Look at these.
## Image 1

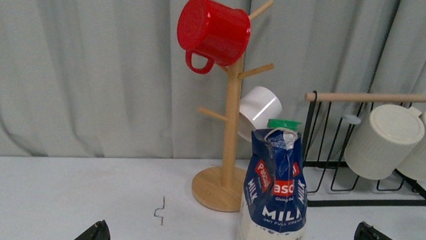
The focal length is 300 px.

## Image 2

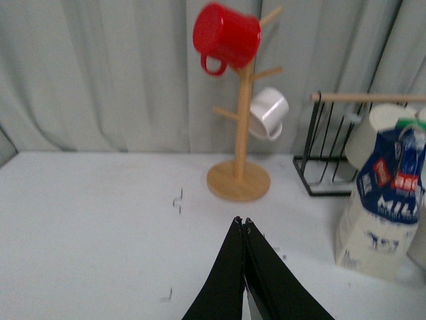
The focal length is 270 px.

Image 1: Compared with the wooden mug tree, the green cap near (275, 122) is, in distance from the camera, closer.
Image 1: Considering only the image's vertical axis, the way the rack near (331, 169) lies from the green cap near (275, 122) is down.
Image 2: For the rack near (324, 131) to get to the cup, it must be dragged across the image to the left.
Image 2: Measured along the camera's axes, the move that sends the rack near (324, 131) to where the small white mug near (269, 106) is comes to 5.3 in to the left, 1.3 in up and 3.7 in back.
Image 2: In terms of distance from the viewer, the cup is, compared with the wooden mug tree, closer.
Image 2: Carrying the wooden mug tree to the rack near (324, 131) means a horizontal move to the right in the frame.
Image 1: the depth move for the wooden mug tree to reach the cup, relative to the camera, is closer
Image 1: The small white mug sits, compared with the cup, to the right in the photo.
